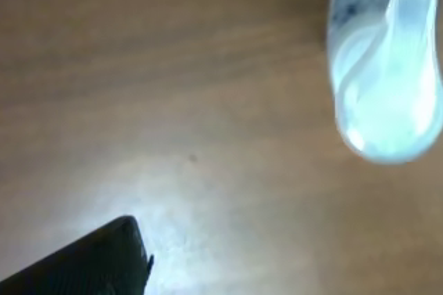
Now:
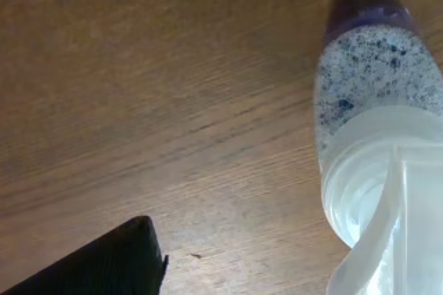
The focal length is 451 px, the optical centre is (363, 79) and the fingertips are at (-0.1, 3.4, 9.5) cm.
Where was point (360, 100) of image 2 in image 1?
[363, 6]
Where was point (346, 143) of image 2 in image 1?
[354, 29]
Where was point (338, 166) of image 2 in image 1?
[343, 43]
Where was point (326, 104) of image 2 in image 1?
[338, 7]
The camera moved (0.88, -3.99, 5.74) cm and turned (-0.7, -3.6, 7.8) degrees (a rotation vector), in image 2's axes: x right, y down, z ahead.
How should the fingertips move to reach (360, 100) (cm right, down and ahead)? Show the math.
Match in image 1: (363, 6)
Lens distortion: small
Corrected for the turn = (363, 6) rotated by (0.7, 3.6, -7.8) degrees = (381, -1)
Parallax in y = -1 - 100 = -101 px
Pixels from centre = -1 - 79 = -80 px
Depth = (focal length * move down - pixels from centre * move ahead) / parallax = (451 * (-3.99) - (-80) * 5.74) / (-101) = (-1799.49 - (-459.2)) / (-101) = -1340.29 / (-101) = 13.3 cm
Right of the camera = (x - centre x) * depth / focal length = (360 - 363) * 13.3 / 451 = -0.1 cm
Down from the camera = (y - centre y) * depth / focal length = (100 - 79) * 13.3 / 451 = 0.6 cm
From the fingertips = (right, down, depth) - fingertips = (-0.1, 0.6, 13.3) - (-0.1, 3.4, 9.5) = (0.0, -2.8, 3.8) cm
Is that point where the fingertips would close? no
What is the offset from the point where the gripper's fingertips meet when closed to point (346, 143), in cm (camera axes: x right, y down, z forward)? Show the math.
Match in image 1: (354, 29)
Lens distortion: small
Corrected for the turn = (354, 29) rotated by (0.7, 3.6, -7.8) degrees = (375, 23)
Parallax in y = 23 - 143 = -120 px
Pixels from centre = 23 - 79 = -56 px
Depth = (focal length * move down - pixels from centre * move ahead) / parallax = (451 * (-3.99) - (-56) * 5.74) / (-120) = (-1799.49 - (-321.44)) / (-120) = -1478.05 / (-120) = 12.3 cm
Right of the camera = (x - centre x) * depth / focal length = (346 - 363) * 12.3 / 451 = -0.5 cm
Down from the camera = (y - centre y) * depth / focal length = (143 - 79) * 12.3 / 451 = 1.7 cm
From the fingertips = (right, down, depth) - fingertips = (-0.5, 1.7, 12.3) - (-0.1, 3.4, 9.5) = (-0.4, -1.7, 2.8) cm
Is that point where the fingertips would close? no
